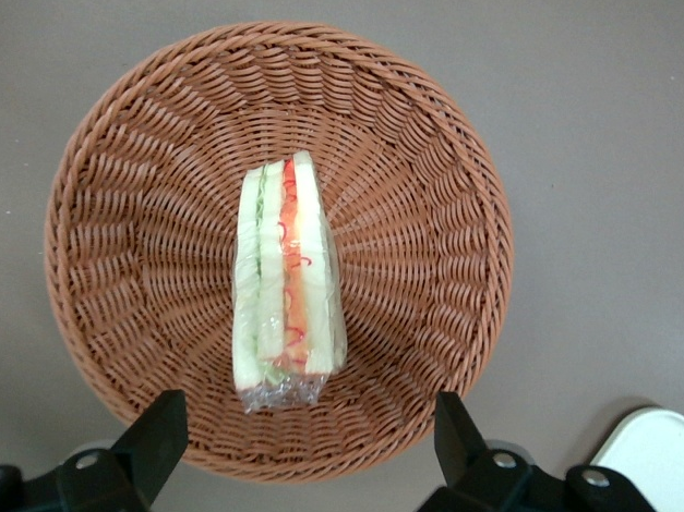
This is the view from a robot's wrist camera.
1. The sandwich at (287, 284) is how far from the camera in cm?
21.4
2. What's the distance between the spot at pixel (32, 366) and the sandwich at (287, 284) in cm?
25.6
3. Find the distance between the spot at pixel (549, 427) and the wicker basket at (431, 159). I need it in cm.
24.0
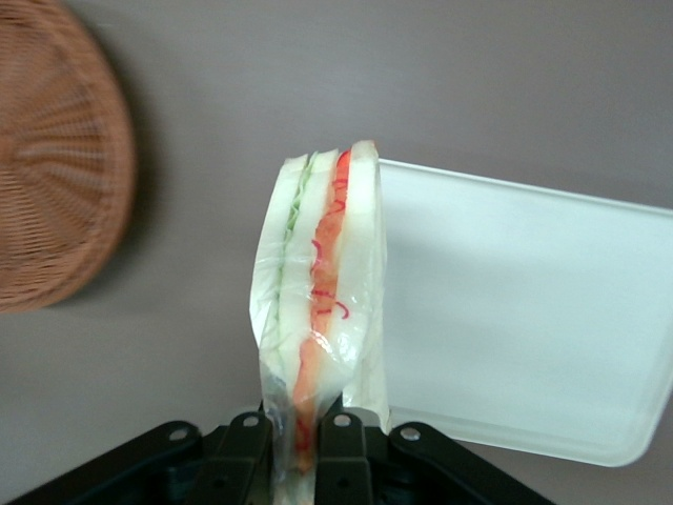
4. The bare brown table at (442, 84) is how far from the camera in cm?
35.6
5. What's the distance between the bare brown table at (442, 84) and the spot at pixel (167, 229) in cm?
29.0
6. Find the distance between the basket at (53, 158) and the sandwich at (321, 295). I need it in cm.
36.6
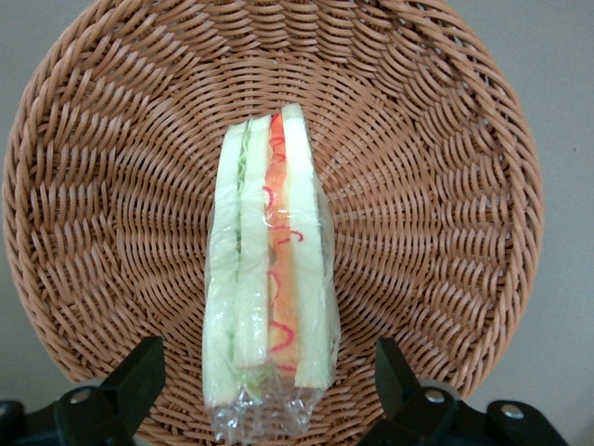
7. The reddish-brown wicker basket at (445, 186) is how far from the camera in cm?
22.2
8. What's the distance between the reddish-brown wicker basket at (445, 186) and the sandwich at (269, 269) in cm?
13.6
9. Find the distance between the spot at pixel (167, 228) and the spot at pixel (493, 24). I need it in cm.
24.5
